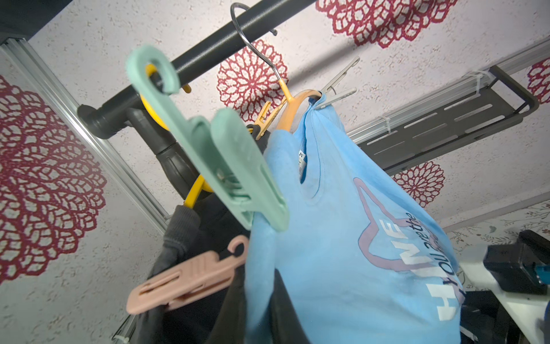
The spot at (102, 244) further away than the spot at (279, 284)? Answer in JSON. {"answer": true}
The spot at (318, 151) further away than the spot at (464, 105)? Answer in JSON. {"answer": false}
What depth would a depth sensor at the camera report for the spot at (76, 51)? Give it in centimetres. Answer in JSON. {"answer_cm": 43.0}
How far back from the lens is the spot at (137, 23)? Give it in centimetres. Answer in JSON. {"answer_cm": 40.1}
